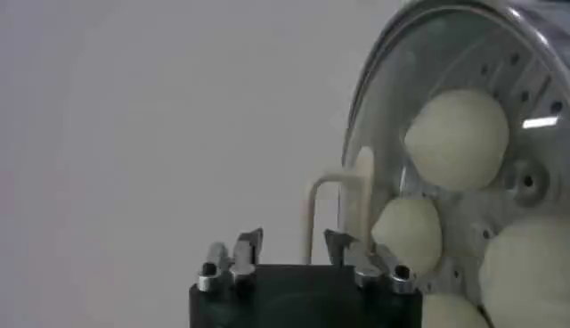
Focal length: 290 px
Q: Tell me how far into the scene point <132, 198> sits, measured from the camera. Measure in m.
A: 0.497m
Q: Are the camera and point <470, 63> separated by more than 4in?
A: yes
